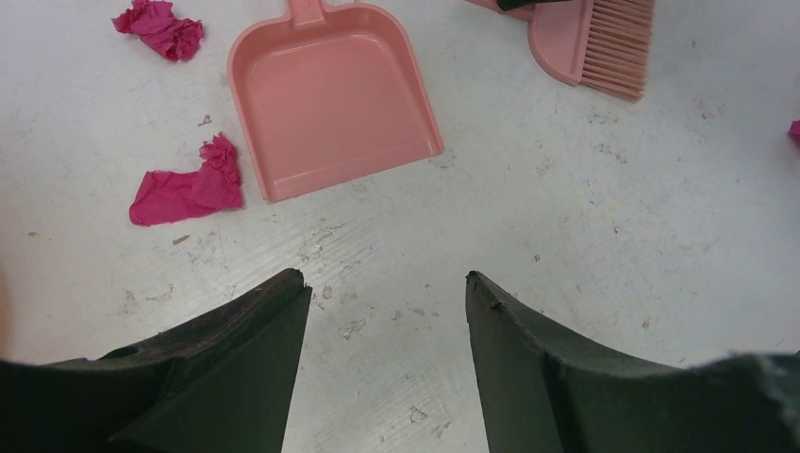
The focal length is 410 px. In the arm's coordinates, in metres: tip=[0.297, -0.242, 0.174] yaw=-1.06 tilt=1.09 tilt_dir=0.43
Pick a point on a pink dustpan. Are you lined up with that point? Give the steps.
Pink dustpan: pixel (330, 94)
Spot straight below the gripper: (357, 295)
Gap right in the picture ≈ -0.027 m
Gap up in the picture ≈ 0.157 m
Picture right, in the arm's axes = (cos(yaw), sin(yaw)) = (cos(-1.06), sin(-1.06)) = (0.489, -0.872)
Picture up, in the arm's axes = (-sin(yaw), cos(yaw)) = (0.872, 0.489)
Move = gap right × picture right + gap up × picture up = -0.027 × (0.489, -0.872) + 0.157 × (0.872, 0.489) = (0.124, 0.100) m
Target = tip + move = (0.297, -0.242) + (0.124, 0.100) = (0.421, -0.142) m
Distance to move = √(0.124² + 0.100²) = 0.159 m
Lined up (within 0.02 m)? 0.159 ≥ 0.02, so no
